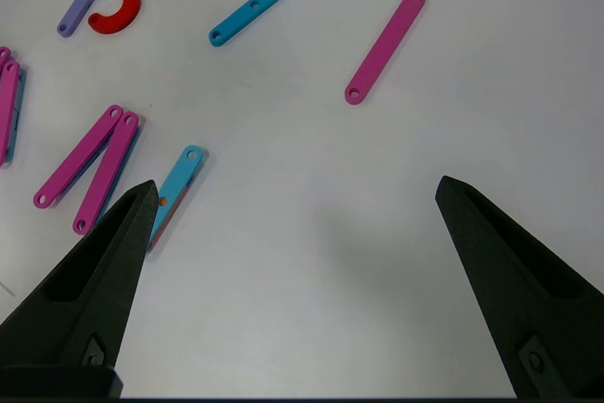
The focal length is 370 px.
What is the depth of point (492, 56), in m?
0.314
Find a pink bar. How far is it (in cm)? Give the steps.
Pixel: (86, 149)
Edge pixels: (37, 207), (121, 108)
Span in the image = sqrt((121 - 37)^2 + (207 - 108)^2) = 130 px
Physical span ≈ 12.8 cm
Depth = focal length * physical span / span in the image = 370 * 12.8 / 130 = 36.4 cm
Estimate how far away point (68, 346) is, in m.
0.071
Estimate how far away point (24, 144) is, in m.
0.395
